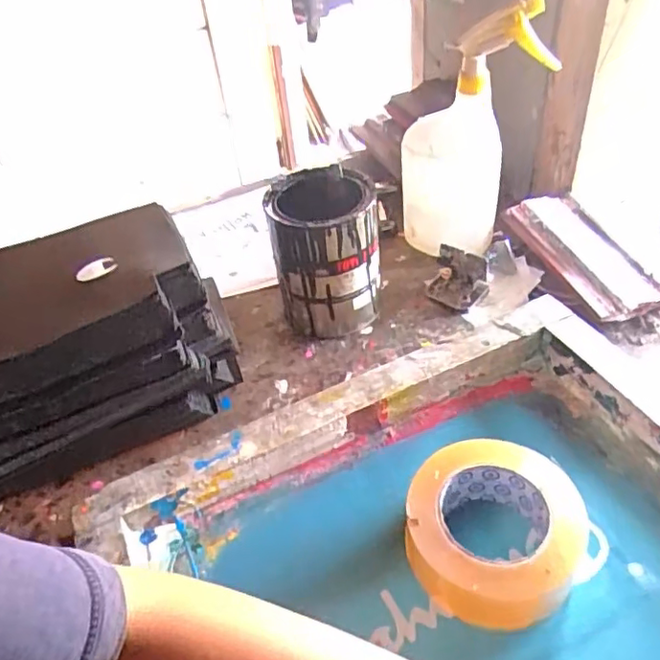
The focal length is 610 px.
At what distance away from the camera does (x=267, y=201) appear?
0.581 meters

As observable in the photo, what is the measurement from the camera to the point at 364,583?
0.446 meters

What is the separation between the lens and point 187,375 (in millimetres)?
528

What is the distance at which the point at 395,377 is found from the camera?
0.539 m

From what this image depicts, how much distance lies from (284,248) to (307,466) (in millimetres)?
207

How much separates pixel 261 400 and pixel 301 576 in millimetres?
182

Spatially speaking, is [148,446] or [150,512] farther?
[148,446]

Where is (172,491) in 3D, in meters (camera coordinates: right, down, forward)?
(-0.124, 0.128, 0.480)

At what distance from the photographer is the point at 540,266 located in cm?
65.4

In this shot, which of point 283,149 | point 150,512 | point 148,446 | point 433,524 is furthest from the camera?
point 283,149

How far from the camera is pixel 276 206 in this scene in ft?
1.907

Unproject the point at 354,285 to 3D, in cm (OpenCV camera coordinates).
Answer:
(2.5, -4.4, 60.7)

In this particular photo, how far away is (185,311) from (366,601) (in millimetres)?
273

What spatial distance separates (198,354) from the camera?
543 mm

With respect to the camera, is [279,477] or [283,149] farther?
[283,149]

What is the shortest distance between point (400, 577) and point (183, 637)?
0.184 metres

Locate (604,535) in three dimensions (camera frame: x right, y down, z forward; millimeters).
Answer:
(208, 156, 458)

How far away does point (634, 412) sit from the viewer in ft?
1.628

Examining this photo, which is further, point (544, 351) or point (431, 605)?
point (544, 351)

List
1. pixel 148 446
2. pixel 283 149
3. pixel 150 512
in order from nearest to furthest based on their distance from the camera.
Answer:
pixel 150 512, pixel 148 446, pixel 283 149

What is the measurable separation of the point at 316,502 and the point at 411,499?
0.098 m

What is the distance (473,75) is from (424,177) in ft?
0.389

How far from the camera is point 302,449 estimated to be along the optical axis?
510mm
